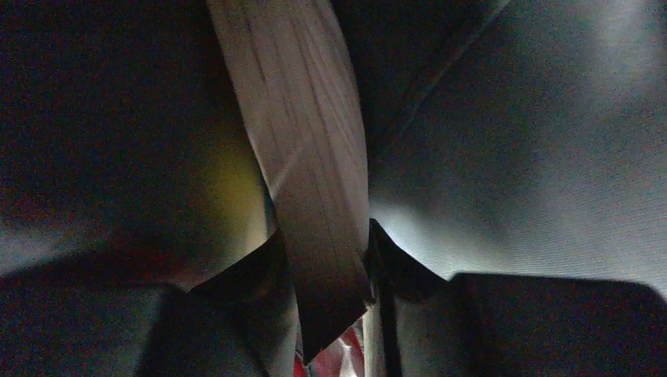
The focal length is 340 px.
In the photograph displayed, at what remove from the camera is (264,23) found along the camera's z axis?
99mm

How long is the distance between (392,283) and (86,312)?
64mm

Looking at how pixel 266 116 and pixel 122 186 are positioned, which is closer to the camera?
pixel 266 116

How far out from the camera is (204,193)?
0.149m

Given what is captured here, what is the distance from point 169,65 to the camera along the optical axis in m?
0.130

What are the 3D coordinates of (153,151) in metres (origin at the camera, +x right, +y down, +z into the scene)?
(-0.072, -0.015, 0.138)

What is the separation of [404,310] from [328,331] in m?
0.062

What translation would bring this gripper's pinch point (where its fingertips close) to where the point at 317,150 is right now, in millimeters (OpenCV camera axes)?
(2, -30, -40)

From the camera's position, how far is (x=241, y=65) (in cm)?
10.1

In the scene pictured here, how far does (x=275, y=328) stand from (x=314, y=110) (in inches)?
2.69

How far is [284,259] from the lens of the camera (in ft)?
0.360

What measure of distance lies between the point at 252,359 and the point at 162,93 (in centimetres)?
10.8

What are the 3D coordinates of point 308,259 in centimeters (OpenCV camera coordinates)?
(-0.7, 2.4, 11.2)

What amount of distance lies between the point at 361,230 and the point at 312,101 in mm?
45

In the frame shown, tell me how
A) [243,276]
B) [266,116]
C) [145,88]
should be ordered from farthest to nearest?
[145,88] → [266,116] → [243,276]

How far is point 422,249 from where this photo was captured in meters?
0.144

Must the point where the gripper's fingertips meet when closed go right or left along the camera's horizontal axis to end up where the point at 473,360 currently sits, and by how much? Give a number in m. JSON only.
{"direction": "right", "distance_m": 0.025}

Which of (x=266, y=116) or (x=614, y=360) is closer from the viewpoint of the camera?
(x=614, y=360)

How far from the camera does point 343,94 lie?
108 mm

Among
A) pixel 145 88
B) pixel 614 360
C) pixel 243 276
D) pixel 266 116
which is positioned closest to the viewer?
pixel 614 360

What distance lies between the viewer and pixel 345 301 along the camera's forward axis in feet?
0.385

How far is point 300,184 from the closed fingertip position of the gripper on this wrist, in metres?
0.044

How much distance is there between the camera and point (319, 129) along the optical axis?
10.8 centimetres

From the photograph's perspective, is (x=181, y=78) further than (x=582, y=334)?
Yes

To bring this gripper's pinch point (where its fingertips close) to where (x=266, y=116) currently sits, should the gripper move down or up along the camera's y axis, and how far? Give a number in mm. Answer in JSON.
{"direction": "up", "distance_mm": 40}

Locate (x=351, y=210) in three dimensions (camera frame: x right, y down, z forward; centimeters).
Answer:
(0.7, 0.8, 11.3)

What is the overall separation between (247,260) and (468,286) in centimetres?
6.7
